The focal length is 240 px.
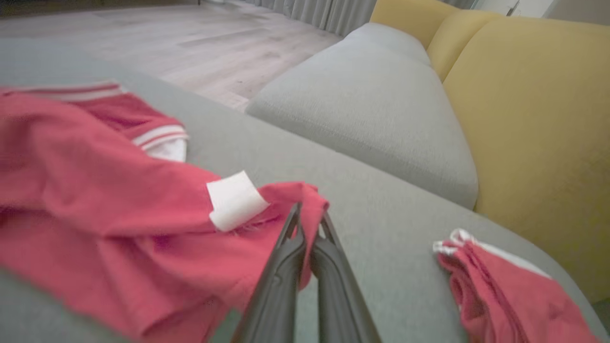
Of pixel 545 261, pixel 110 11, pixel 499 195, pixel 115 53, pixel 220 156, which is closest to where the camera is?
pixel 220 156

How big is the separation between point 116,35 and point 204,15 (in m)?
1.042

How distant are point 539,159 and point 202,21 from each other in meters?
2.500

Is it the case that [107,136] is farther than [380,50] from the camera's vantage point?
No

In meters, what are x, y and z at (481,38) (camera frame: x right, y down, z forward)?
(0.762, -0.660, 0.975)

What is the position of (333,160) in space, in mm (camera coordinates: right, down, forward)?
(40, -43, 336)

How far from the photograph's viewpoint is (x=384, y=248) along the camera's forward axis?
233 mm

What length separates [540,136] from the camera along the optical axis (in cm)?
42.8

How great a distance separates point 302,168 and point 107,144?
0.190 metres

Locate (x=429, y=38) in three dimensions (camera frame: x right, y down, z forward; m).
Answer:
(1.140, -1.397, 2.103)

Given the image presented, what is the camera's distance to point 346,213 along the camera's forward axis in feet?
0.828

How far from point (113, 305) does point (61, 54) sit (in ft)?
1.512

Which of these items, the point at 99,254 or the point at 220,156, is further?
the point at 220,156

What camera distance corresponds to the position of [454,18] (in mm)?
1589

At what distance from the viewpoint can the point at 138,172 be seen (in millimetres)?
142

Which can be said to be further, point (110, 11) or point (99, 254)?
point (110, 11)

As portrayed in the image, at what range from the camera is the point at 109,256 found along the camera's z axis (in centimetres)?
13.1

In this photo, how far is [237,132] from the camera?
315 mm

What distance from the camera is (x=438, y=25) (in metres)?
2.028

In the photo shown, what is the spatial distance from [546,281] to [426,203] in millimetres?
147

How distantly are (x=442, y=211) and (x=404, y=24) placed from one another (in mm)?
2514

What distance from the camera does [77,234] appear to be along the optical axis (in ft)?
0.488

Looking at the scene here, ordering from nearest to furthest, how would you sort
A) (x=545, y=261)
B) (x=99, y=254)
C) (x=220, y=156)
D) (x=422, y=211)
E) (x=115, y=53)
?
(x=99, y=254), (x=220, y=156), (x=422, y=211), (x=545, y=261), (x=115, y=53)
